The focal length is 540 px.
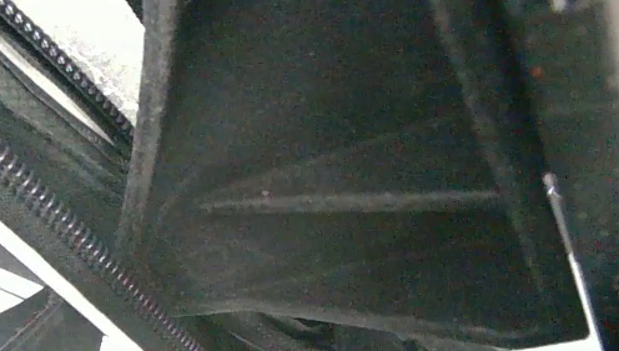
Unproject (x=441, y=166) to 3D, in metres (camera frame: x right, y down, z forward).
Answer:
(0.015, -0.001, 0.066)

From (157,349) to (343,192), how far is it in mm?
63

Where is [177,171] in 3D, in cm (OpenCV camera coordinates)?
(-2.1, -0.1, 8.3)

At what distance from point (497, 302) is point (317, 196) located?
0.026 meters

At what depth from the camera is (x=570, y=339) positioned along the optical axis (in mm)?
68

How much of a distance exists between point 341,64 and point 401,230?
2.6 centimetres

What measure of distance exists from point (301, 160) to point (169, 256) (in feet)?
0.118

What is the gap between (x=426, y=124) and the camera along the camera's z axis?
68mm

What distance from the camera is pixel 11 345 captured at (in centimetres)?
7.9

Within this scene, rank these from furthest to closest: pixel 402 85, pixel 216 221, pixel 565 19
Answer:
pixel 216 221 → pixel 402 85 → pixel 565 19

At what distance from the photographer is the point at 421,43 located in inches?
2.42

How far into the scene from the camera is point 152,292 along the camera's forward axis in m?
0.105

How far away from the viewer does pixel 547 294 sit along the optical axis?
6.5 cm

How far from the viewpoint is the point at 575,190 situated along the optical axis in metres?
0.051

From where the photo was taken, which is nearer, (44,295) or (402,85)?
(402,85)

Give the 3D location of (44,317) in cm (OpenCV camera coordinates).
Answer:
(-4.9, 2.6, 9.3)

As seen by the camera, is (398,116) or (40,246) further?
(40,246)

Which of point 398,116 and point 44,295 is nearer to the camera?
point 398,116

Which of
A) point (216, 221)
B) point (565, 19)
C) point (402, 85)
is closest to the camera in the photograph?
point (565, 19)

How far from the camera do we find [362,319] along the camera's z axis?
0.277 ft

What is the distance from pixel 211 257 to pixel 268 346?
5.5 centimetres

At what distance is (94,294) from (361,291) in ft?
0.170

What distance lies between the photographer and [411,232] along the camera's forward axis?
0.078m
